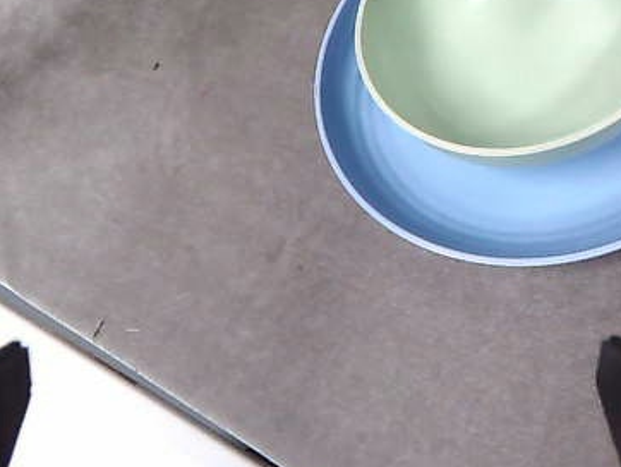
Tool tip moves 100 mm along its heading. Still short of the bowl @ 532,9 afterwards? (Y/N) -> Y.
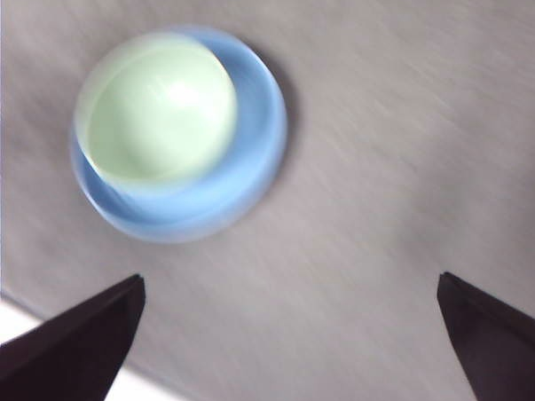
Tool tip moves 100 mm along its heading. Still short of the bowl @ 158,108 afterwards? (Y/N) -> Y.
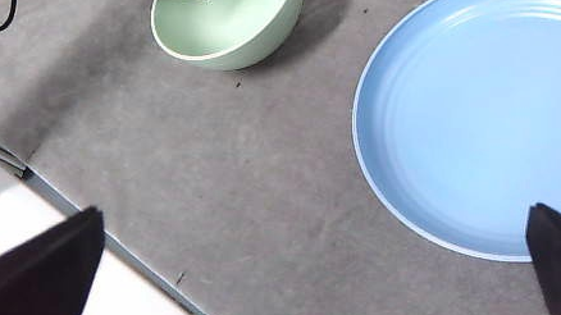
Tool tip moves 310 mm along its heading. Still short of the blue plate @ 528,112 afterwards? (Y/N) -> N.
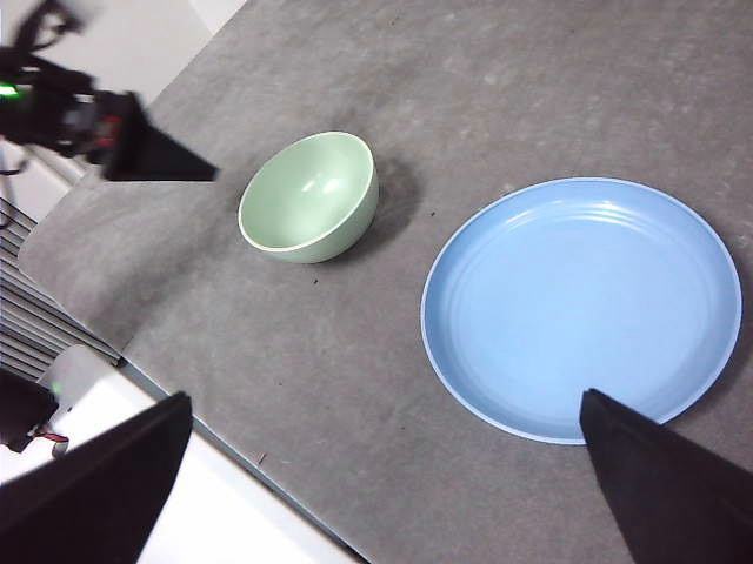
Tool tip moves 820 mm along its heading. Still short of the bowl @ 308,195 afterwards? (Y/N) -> N.
